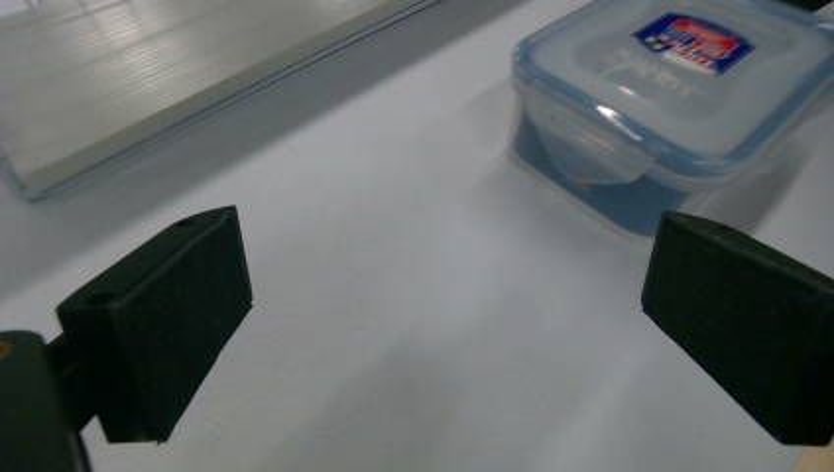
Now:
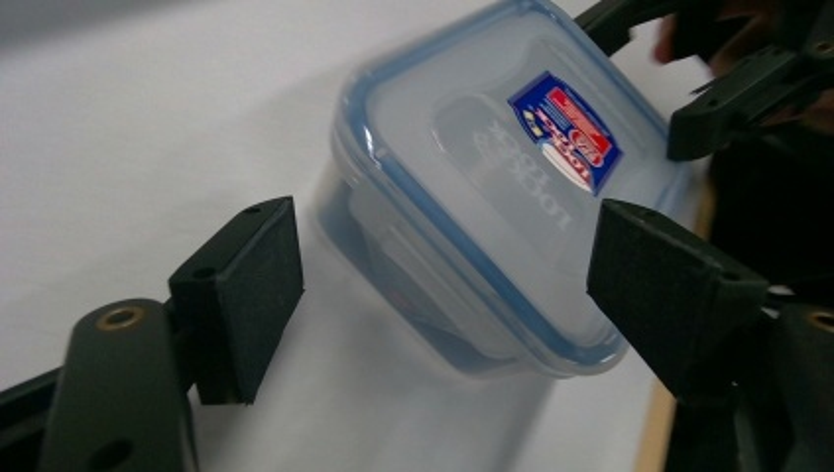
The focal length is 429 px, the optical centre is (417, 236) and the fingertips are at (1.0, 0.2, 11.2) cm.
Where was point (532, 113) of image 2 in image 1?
[654, 37]
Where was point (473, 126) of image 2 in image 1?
[602, 52]
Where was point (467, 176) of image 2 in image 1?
[599, 75]
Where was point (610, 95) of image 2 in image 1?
[745, 13]
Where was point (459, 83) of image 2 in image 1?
[593, 31]
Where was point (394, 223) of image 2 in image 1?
[553, 109]
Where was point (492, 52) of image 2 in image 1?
[620, 11]
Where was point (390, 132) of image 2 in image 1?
[544, 63]
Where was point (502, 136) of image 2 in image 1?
[626, 54]
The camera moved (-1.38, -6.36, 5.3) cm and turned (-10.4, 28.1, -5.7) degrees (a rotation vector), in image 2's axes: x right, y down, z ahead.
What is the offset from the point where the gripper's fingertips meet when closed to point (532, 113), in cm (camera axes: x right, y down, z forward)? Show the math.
Match in image 1: (654, 37)
Lens distortion: small
Corrected for the turn = (654, 37) rotated by (10.4, -28.1, 5.7) degrees = (454, -16)
Shift in y = -16 − 113 = -129 px
Pixels from centre = -16 − 236 = -252 px
Depth = (focal length × move down − pixels from centre × move ahead) / shift = (429 × (-6.36) − (-252) × 5.3) / (-129) = (-2728.44 − (-1335.6)) / (-129) = -1392.84 / (-129) = 10.8 cm
Right of the camera = (x − centre x) × depth / focal length = (532 − 417) × 10.8 / 429 = 2.9 cm
Down from the camera = (y − centre y) × depth / focal length = (113 − 236) × 10.8 / 429 = -3.1 cm
Offset = (right, down, depth) − fingertips = (2.9, -3.1, 10.8) − (1.0, 0.2, 11.2) = (1.9, -3.3, -0.4) cm
Between the fingers? no
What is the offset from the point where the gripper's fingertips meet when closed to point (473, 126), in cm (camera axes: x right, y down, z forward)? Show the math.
Match in image 1: (602, 52)
Lens distortion: small
Corrected for the turn = (602, 52) rotated by (10.4, -28.1, 5.7) degrees = (408, -17)
Shift in y = -17 − 126 = -143 px
Pixels from centre = -17 − 236 = -253 px
Depth = (focal length × move down − pixels from centre × move ahead) / shift = (429 × (-6.36) − (-253) × 5.3) / (-143) = (-2728.44 − (-1340.9)) / (-143) = -1387.54 / (-143) = 9.7 cm
Right of the camera = (x − centre x) × depth / focal length = (473 − 417) × 9.7 / 429 = 1.3 cm
Down from the camera = (y − centre y) × depth / focal length = (126 − 236) × 9.7 / 429 = -2.5 cm
Offset = (right, down, depth) − fingertips = (1.3, -2.5, 9.7) − (1.0, 0.2, 11.2) = (0.3, -2.7, -1.5) cm
Between the fingers? no
